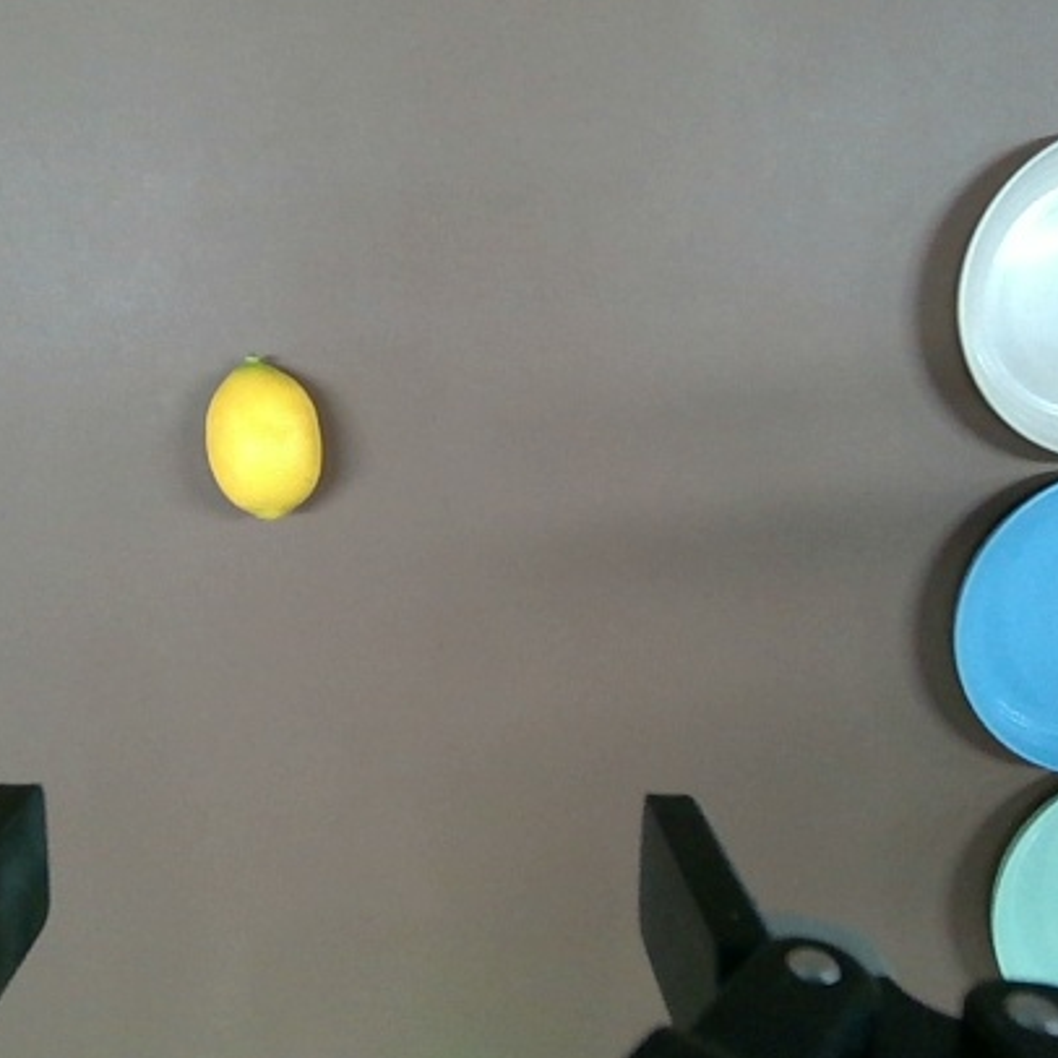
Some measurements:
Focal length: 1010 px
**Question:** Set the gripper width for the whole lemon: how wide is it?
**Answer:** 6.0 cm

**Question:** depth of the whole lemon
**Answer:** 52.8 cm

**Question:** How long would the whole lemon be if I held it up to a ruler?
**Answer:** 8.5 cm

